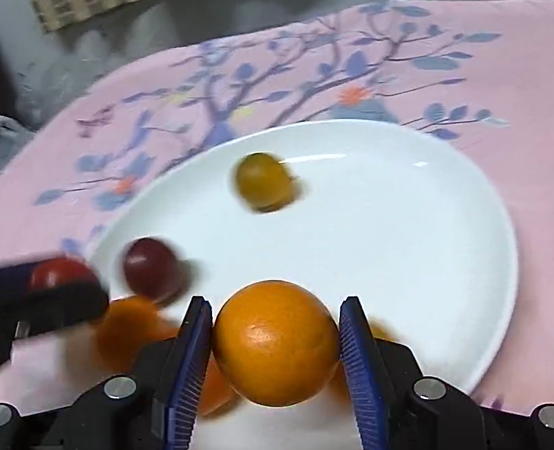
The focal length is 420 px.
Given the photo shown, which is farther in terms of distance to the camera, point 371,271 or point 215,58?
point 215,58

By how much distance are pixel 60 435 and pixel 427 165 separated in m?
0.239

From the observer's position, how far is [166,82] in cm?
53.1

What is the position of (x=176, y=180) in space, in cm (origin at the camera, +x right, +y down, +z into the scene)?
(-7.6, -3.3, 31.4)

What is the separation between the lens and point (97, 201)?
0.380 m

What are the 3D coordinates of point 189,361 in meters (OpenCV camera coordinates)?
(-0.020, 0.031, 0.092)

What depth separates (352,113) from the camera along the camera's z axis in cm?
34.9

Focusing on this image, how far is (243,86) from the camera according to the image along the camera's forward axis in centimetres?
44.7

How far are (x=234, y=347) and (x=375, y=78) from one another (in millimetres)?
335

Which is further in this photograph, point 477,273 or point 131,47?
point 131,47

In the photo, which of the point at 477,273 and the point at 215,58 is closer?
the point at 477,273

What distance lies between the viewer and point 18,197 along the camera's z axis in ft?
1.448

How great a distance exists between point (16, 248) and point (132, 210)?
0.561 ft

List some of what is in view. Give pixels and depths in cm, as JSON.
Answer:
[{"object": "orange", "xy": [276, 343], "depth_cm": 10.8}]

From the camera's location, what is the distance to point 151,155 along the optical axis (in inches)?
15.77

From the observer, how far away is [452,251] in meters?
0.212

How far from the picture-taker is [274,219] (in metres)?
0.284

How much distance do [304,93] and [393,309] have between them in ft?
0.840
